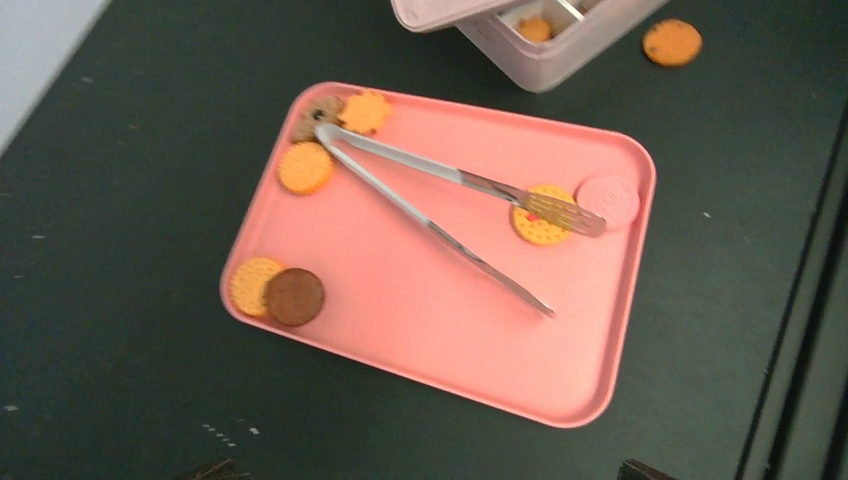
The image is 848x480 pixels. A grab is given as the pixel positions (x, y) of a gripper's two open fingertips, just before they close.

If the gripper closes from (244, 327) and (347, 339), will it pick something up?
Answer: No

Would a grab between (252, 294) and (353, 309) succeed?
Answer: Yes

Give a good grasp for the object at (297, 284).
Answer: [[287, 338], [318, 260]]

